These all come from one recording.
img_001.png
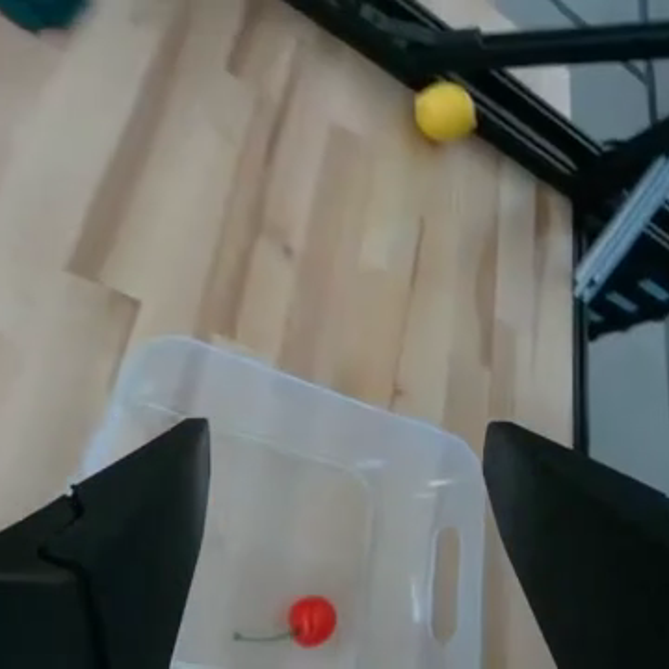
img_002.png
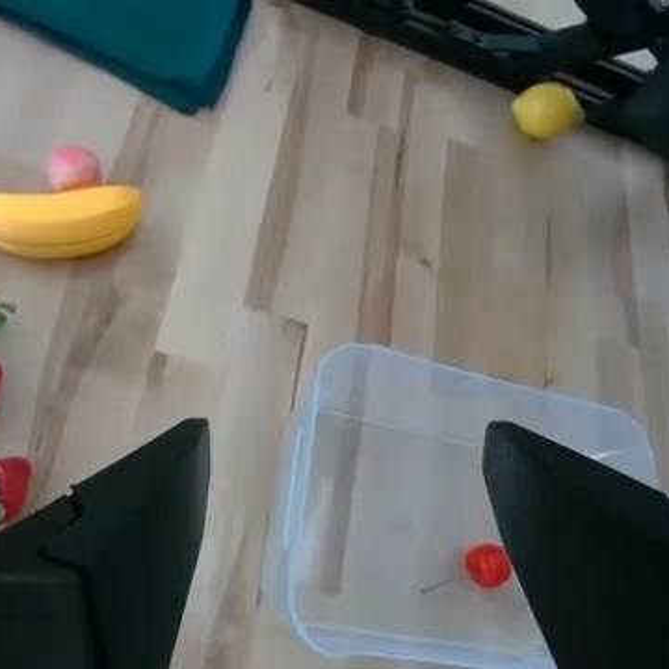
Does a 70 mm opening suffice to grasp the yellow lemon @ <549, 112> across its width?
Yes.
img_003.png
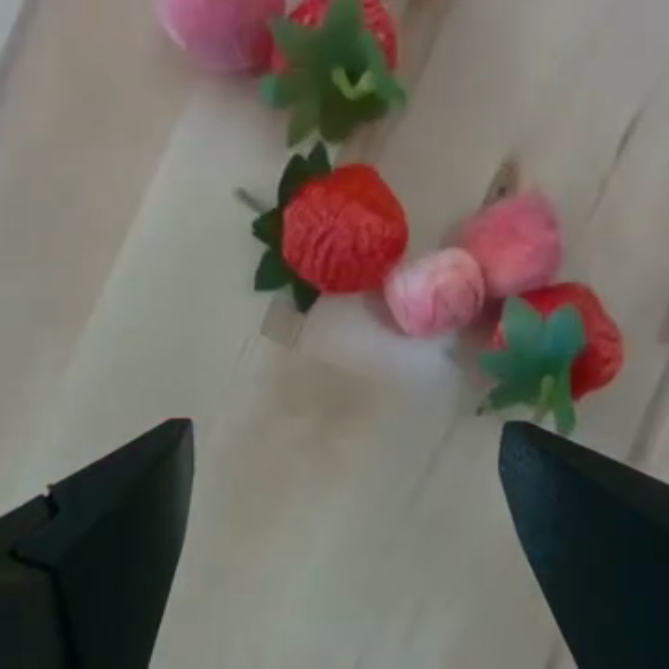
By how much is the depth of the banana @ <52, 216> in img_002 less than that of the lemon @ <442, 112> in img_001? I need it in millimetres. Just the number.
158
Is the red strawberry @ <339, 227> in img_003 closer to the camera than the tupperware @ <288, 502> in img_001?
Yes.
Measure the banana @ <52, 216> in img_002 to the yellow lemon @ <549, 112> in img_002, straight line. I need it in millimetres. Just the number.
402
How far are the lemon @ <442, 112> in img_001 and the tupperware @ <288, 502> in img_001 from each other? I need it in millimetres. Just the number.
332
